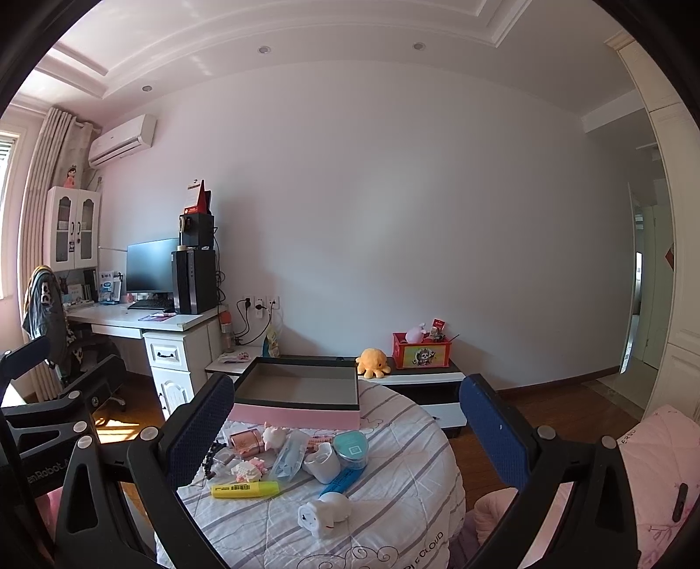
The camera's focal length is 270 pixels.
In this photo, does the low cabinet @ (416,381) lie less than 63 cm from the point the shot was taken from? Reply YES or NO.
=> NO.
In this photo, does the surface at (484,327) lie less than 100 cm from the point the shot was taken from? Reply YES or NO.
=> NO.
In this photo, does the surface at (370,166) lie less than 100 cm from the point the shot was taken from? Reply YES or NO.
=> NO.
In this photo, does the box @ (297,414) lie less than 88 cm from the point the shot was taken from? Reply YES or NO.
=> YES.
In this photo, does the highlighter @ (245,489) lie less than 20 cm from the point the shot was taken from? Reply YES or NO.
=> NO.
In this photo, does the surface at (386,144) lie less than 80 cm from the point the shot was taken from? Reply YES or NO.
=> NO.
